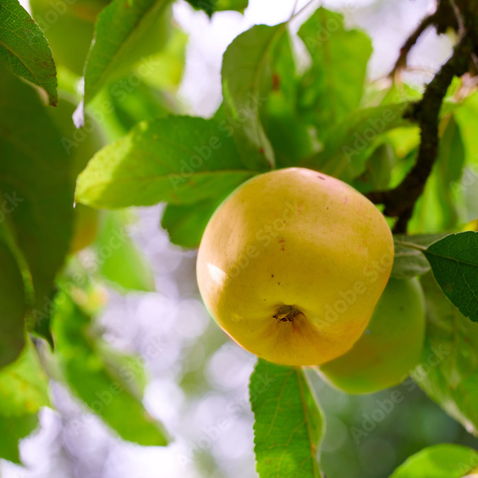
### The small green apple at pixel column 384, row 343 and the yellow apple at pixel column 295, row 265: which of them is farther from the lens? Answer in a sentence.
Of the small green apple at pixel column 384, row 343 and the yellow apple at pixel column 295, row 265, the one farther from the camera is the small green apple.

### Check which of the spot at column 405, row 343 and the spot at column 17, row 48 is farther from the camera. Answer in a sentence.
In this photo, of the spot at column 405, row 343 and the spot at column 17, row 48, the more distant one is the spot at column 405, row 343.

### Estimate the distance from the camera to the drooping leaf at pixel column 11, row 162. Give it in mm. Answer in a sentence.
In this image, the depth of the drooping leaf at pixel column 11, row 162 is roughly 228 millimetres.

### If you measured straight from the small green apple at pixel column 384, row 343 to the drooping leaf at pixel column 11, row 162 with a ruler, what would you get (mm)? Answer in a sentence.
The distance from the small green apple at pixel column 384, row 343 to the drooping leaf at pixel column 11, row 162 is 169 millimetres.

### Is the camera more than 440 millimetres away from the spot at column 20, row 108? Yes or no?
No.

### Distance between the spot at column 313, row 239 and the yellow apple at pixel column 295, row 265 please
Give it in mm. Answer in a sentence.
The direct distance between the spot at column 313, row 239 and the yellow apple at pixel column 295, row 265 works out to 10 millimetres.

